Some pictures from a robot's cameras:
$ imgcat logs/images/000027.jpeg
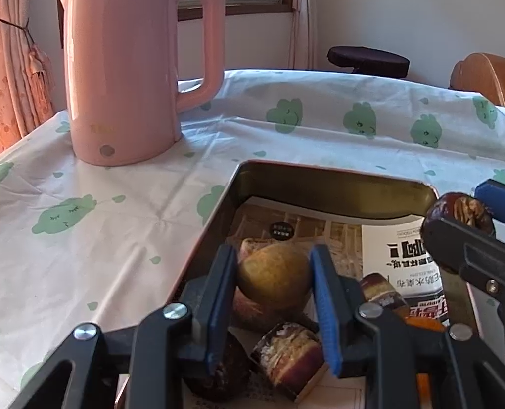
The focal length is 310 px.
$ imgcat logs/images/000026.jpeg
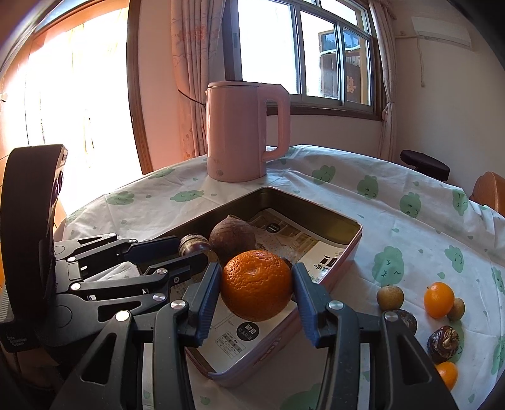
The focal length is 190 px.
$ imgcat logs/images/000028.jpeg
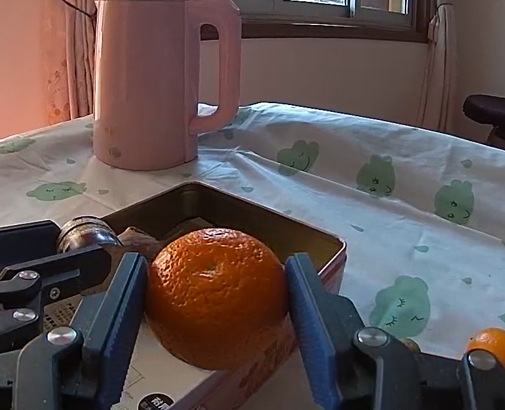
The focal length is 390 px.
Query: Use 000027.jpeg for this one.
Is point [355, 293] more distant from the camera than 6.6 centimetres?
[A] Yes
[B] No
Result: A
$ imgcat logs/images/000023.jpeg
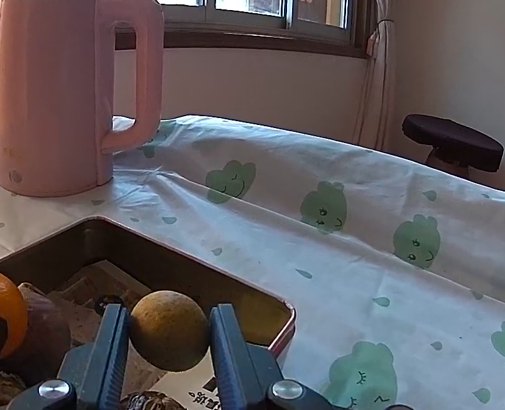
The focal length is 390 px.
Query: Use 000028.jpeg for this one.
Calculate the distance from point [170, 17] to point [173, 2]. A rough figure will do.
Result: 2 centimetres
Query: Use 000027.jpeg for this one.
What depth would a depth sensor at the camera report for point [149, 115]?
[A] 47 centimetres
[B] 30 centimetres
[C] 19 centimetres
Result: B
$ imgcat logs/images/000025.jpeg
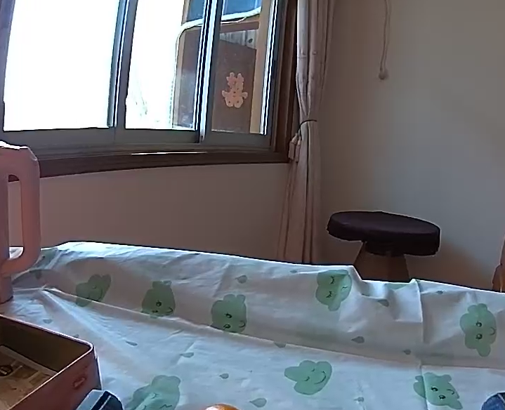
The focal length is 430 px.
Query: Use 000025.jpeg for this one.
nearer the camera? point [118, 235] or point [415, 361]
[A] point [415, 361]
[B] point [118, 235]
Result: A
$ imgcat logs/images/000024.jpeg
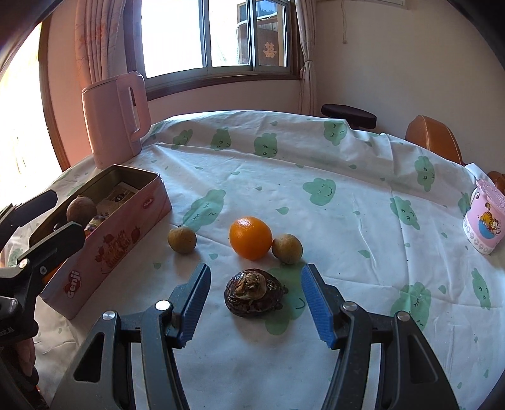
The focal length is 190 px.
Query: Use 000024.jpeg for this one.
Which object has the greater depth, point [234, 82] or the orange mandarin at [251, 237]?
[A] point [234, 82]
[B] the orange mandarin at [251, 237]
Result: A
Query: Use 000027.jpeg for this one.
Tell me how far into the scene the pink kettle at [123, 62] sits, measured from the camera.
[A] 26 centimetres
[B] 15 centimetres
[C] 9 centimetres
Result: A
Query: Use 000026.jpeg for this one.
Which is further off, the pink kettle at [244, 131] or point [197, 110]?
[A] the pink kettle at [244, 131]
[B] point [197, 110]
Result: B
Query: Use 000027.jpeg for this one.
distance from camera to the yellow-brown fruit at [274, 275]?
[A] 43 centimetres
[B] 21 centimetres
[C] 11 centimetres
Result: C
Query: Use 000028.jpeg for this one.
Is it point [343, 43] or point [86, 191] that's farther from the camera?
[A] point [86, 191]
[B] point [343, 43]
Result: B
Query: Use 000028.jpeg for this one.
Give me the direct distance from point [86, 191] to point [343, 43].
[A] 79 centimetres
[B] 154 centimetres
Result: B
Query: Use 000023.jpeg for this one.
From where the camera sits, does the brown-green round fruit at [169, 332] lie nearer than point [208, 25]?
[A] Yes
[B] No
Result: A
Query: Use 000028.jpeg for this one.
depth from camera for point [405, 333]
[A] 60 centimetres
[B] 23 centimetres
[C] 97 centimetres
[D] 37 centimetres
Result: B
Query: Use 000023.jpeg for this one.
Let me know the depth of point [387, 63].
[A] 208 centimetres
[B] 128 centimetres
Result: A
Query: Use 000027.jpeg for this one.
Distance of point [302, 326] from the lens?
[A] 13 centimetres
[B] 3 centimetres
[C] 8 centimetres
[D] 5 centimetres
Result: A
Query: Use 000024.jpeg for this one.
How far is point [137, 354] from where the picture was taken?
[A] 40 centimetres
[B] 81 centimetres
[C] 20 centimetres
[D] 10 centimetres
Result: D
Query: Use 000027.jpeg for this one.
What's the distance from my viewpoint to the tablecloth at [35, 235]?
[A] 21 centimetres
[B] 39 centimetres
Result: A
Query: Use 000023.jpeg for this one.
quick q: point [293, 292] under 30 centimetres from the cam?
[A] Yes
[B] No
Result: A
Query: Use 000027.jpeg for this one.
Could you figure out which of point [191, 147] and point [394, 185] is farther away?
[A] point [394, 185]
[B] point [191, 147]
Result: B
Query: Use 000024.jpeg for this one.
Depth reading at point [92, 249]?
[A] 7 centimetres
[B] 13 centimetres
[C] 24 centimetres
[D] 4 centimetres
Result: B
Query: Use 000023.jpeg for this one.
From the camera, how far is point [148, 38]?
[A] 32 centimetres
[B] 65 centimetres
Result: A
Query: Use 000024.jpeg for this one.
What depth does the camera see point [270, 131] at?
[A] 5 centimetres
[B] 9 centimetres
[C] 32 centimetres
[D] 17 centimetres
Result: C
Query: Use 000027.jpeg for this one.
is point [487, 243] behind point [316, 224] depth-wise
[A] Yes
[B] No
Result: B
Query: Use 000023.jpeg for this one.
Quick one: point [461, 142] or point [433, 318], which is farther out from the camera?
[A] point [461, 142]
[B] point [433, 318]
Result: A
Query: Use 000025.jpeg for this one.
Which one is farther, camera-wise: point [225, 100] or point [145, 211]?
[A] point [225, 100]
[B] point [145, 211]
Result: A
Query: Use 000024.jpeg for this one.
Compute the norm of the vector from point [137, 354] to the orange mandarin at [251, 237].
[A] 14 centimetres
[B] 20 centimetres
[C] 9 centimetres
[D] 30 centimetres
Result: A
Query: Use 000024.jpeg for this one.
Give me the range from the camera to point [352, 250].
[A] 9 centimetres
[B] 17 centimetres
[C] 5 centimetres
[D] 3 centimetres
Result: B
